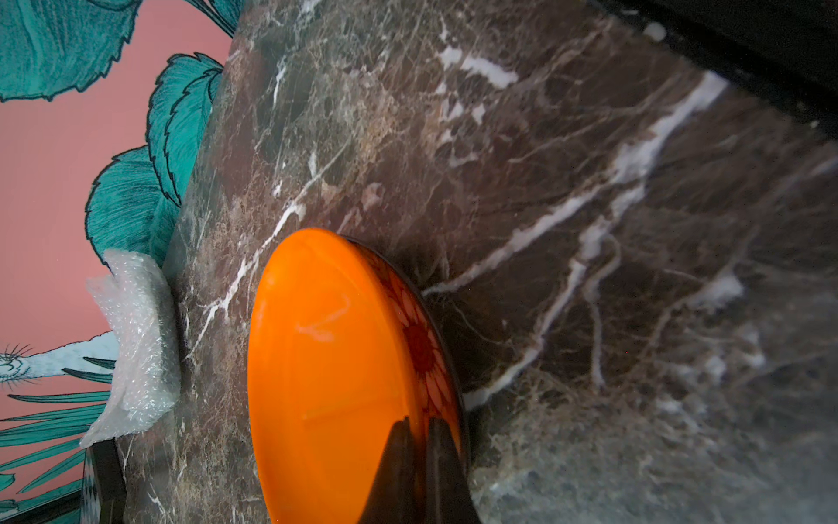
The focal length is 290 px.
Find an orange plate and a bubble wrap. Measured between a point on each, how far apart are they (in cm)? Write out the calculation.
Orange plate: at (330, 370), depth ≈ 15.5 cm
Bubble wrap: at (132, 295), depth ≈ 30.4 cm
Offset across the image ≈ 24.9 cm
Depth offset = 30.4 - 15.5 = 14.9 cm
Total distance = √(offset across the image² + depth offset²) = √(24.9² + 14.9²) = 29.0 cm
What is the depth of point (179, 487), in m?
0.332
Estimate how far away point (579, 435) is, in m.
0.098
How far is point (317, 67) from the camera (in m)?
0.180
